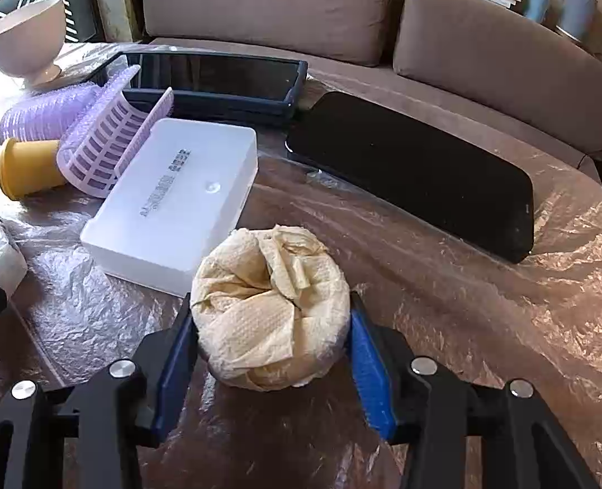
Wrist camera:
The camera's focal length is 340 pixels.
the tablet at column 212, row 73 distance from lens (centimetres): 19.9
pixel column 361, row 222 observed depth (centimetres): 15.8
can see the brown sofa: true
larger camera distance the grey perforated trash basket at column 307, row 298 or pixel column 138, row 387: no grey perforated trash basket in view
